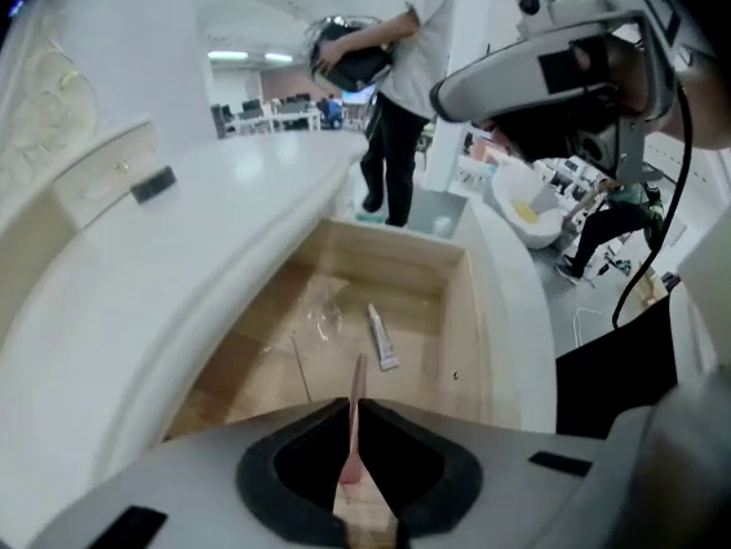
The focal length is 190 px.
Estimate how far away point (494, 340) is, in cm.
11.1
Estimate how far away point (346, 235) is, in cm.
21.8
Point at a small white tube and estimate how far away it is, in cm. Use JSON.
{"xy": [382, 339], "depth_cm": 20.6}
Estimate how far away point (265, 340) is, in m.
0.211
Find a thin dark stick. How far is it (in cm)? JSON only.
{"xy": [300, 366], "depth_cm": 19.5}
